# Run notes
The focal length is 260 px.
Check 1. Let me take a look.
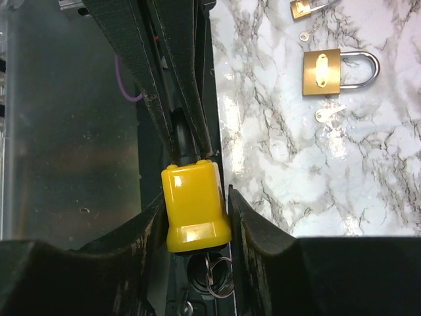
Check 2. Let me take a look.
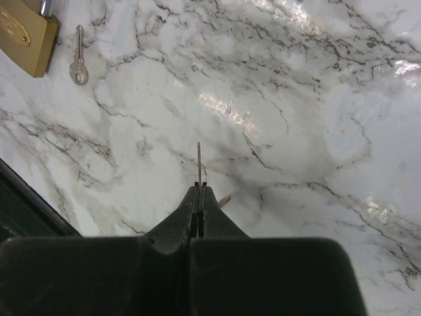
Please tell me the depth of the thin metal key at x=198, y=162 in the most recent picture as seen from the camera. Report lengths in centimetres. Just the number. 17.9
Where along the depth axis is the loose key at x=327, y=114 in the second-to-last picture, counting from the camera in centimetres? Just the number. 37.7
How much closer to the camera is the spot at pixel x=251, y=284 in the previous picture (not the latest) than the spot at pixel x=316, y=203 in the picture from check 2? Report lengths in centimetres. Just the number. 8.6
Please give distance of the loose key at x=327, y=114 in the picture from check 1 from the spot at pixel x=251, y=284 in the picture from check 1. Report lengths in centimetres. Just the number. 36.2
